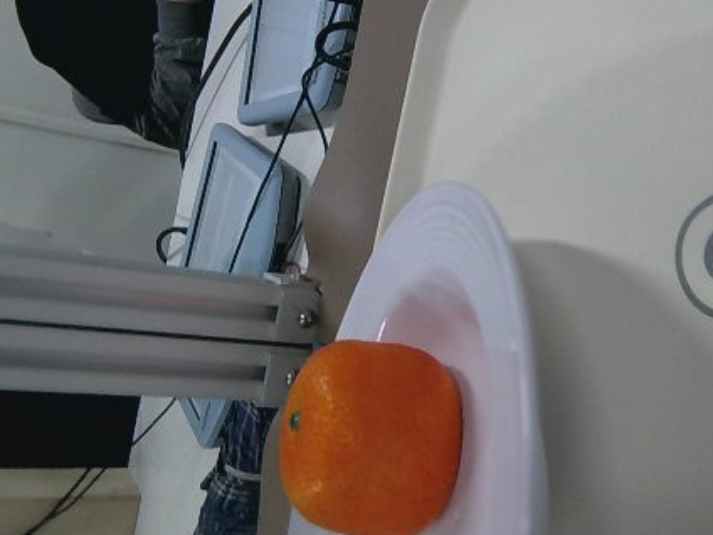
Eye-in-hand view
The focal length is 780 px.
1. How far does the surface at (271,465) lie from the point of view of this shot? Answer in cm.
44.4 centimeters
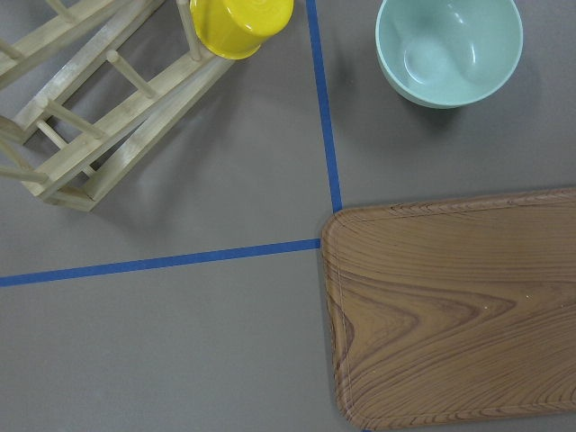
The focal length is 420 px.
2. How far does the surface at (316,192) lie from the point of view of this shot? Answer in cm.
43.3 centimeters
